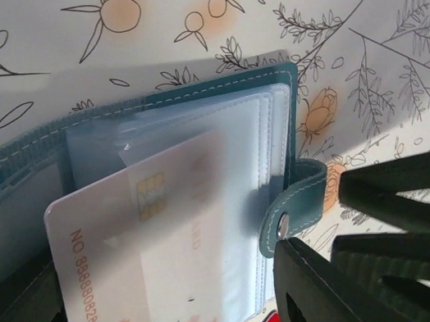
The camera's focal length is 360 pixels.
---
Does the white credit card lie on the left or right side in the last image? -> left
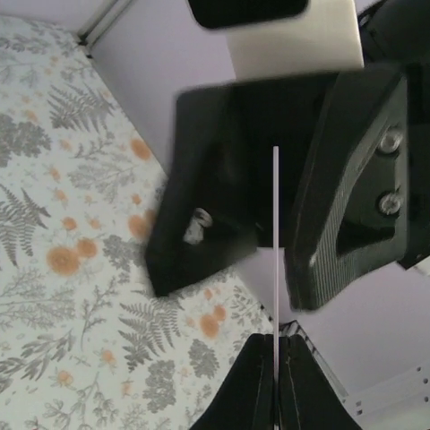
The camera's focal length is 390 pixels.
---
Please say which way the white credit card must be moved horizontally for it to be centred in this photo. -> left
